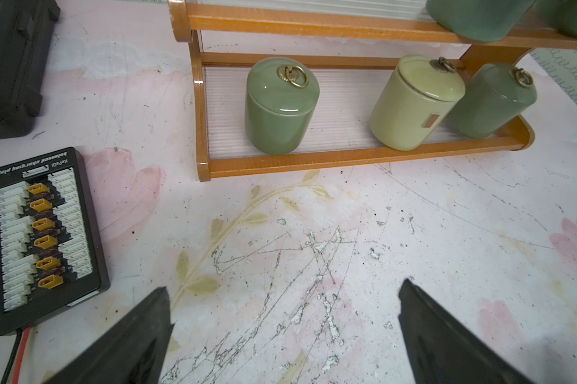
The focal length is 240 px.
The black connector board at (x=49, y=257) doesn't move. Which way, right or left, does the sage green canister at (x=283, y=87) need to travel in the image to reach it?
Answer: left
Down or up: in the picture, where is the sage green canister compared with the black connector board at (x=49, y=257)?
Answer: up
